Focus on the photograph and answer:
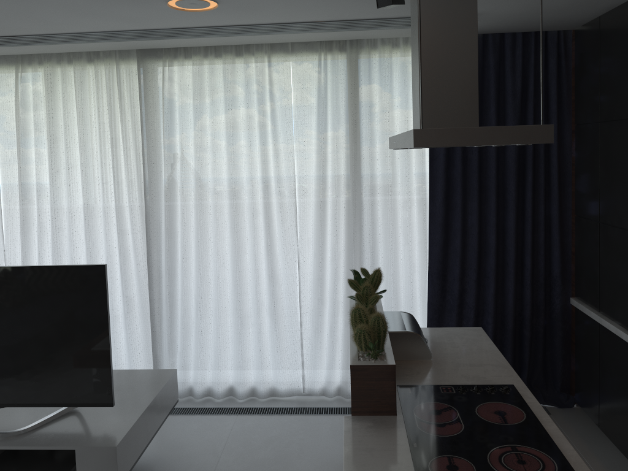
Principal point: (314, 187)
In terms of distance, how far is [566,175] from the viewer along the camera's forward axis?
3696 mm

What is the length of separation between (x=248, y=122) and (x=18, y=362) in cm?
202

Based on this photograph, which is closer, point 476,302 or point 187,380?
point 476,302

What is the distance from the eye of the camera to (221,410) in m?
3.84

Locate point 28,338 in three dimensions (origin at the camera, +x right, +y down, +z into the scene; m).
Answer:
(-1.39, 0.74, 2.65)

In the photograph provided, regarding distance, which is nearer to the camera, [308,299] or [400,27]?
[400,27]

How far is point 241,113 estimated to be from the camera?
3.88 meters

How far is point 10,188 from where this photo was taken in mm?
4010

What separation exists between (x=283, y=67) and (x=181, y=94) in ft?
2.46

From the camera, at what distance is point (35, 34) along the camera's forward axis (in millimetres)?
3243

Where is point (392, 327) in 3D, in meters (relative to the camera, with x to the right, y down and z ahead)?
(0.39, 0.70, 2.73)

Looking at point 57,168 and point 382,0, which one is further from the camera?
point 57,168

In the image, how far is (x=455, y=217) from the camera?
147 inches

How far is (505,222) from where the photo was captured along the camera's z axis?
3744 millimetres

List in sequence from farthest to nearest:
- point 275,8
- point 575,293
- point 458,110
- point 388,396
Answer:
point 575,293
point 275,8
point 458,110
point 388,396

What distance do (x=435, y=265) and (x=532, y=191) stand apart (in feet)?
2.72

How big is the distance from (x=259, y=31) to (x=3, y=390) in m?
2.38

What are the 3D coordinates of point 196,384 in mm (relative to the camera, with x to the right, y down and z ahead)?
(-862, 1446, 3974)

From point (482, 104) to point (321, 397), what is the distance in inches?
94.3

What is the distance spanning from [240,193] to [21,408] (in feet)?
6.01

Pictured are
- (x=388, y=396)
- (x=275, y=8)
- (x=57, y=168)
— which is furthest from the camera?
(x=57, y=168)

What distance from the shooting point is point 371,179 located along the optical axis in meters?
3.81

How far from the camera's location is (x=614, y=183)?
3.08 meters
